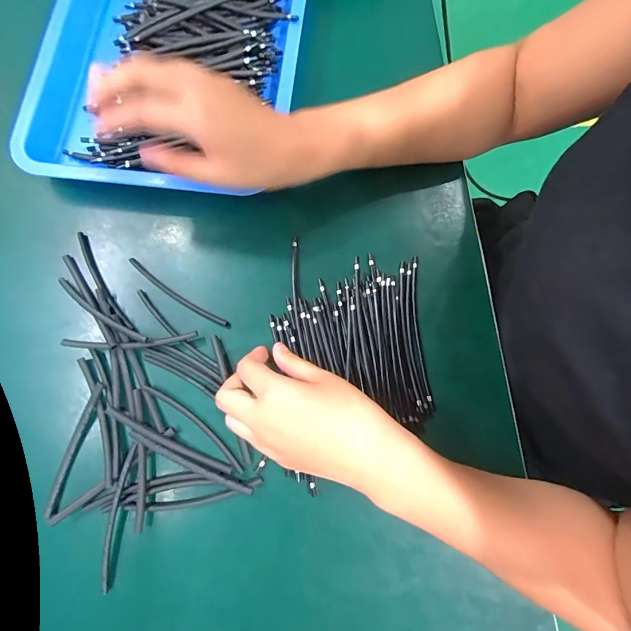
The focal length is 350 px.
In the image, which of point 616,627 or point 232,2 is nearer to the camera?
point 616,627

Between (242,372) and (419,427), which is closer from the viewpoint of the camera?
(242,372)

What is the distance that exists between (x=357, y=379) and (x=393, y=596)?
0.552ft

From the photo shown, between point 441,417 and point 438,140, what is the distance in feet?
0.821

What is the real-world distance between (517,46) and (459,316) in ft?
0.818

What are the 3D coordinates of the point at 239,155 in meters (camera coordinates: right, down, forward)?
(-0.059, -0.123, 0.272)

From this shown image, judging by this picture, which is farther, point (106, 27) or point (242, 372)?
point (106, 27)

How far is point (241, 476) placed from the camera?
0.986 ft

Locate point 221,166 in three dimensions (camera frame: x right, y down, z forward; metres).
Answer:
(-0.073, -0.115, 0.275)

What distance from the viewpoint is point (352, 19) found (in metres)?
0.478

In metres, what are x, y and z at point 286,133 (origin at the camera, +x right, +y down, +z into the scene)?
(-0.023, -0.144, 0.279)

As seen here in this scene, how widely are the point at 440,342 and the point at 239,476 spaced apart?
0.214m

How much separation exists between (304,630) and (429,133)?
1.384 ft

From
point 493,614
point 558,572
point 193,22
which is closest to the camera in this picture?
point 558,572

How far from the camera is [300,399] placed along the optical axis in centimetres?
24.2

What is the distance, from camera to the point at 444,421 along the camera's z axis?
308 millimetres

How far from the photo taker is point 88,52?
395 millimetres

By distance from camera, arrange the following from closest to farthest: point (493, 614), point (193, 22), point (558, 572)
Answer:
point (558, 572)
point (493, 614)
point (193, 22)

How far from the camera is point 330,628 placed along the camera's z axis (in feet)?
0.891

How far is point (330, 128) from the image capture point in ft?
0.956

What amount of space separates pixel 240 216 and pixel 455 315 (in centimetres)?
23.1

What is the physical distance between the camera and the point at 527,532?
227 millimetres

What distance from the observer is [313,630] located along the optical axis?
27.2cm
